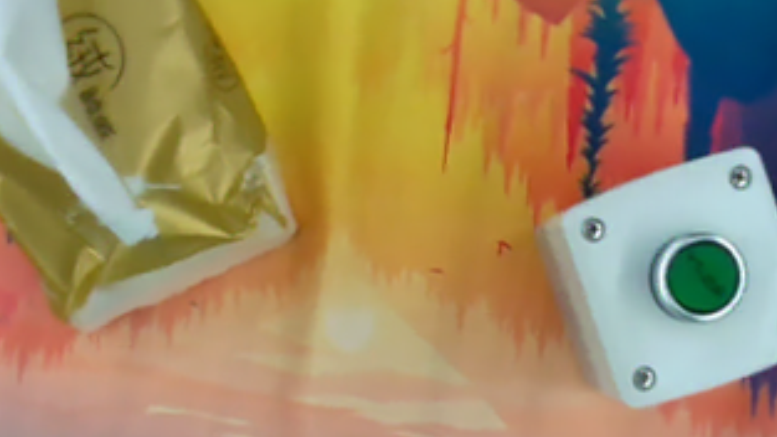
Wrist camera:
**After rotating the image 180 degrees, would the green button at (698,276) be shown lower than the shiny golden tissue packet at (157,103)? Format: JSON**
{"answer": "no"}

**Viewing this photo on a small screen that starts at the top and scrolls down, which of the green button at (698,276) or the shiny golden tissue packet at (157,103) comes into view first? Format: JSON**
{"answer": "the shiny golden tissue packet"}

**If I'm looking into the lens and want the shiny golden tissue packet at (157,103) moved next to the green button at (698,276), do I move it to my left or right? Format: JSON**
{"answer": "left"}

